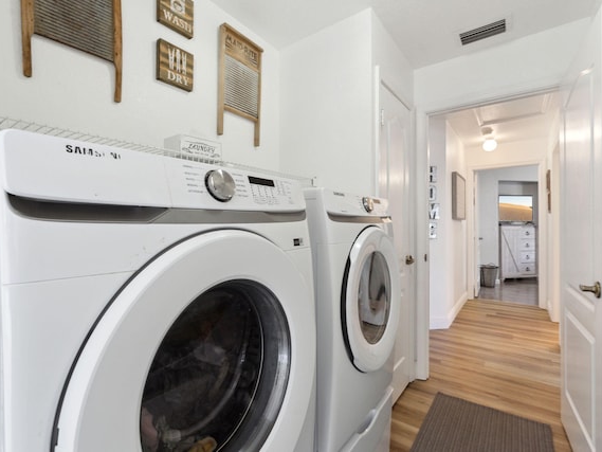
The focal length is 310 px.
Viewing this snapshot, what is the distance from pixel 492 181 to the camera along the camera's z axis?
6372mm

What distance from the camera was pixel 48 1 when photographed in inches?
43.4

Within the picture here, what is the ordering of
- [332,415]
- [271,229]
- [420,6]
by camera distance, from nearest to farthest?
[271,229]
[332,415]
[420,6]

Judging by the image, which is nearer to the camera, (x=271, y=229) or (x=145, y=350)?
(x=145, y=350)

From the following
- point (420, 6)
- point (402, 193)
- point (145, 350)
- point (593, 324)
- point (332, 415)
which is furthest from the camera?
point (402, 193)

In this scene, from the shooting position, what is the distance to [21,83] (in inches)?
42.3

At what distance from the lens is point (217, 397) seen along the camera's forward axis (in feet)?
2.38

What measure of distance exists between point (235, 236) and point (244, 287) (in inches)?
5.6

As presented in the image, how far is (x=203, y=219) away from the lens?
0.59 meters

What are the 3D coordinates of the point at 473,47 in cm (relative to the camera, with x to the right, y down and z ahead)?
(117, -121, 217)

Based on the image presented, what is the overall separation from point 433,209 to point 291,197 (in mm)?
3070

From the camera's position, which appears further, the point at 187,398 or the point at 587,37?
the point at 587,37

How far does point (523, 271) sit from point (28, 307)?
308 inches

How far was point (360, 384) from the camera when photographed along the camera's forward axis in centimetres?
107

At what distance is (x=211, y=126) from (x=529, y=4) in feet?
6.18

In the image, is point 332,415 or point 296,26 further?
point 296,26

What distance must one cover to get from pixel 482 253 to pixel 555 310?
118 inches

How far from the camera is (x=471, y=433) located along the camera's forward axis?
176cm

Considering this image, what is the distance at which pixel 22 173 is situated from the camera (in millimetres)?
385

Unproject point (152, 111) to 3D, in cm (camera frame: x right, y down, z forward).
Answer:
(-70, -54, 145)

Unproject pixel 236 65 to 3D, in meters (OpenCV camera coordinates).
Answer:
(-0.38, -0.94, 1.82)

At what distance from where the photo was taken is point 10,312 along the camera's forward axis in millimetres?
365

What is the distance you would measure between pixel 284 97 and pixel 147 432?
205 cm
